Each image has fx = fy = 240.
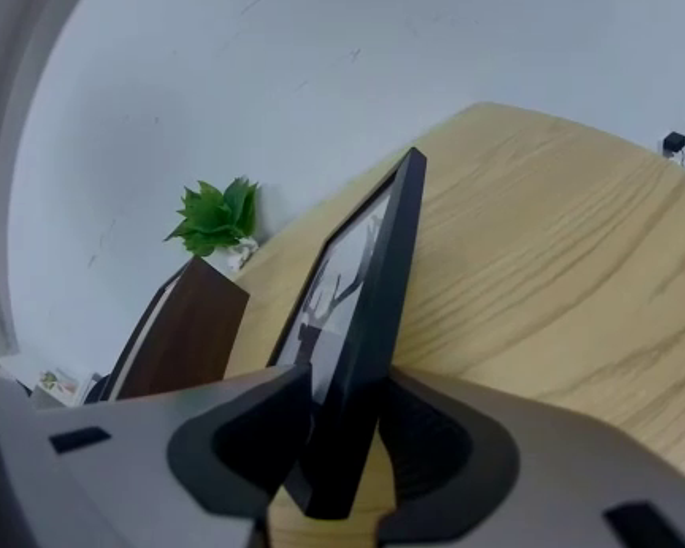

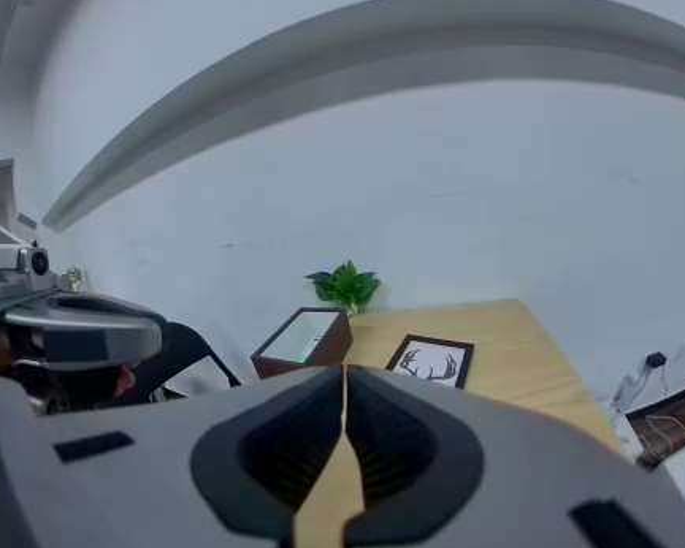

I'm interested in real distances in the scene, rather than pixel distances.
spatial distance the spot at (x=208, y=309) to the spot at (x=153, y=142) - 77.4 centimetres
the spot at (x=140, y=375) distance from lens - 59.7 centimetres
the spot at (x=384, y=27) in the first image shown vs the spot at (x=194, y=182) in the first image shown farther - the spot at (x=194, y=182) in the first image shown
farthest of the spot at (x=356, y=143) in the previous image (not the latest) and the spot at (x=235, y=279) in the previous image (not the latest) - the spot at (x=235, y=279) in the previous image (not the latest)
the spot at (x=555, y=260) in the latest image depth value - 53.3 centimetres
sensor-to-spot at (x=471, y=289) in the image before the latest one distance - 14.9 centimetres
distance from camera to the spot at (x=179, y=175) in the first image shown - 36.0 centimetres
